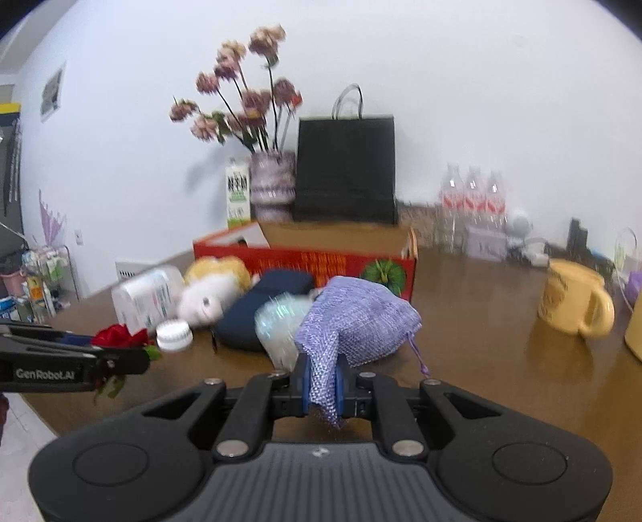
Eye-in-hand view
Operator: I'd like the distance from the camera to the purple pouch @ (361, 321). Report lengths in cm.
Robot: The camera is 17 centimetres from the purple pouch @ (361, 321).
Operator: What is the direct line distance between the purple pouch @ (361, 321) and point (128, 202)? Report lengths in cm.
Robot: The distance is about 131 centimetres.
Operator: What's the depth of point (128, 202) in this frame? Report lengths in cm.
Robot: Close to 106 centimetres.
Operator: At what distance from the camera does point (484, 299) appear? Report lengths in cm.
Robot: 41 centimetres.
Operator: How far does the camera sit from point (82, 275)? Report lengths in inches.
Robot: Roughly 53 inches from the viewpoint.
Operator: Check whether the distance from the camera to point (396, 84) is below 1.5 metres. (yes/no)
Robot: Yes.
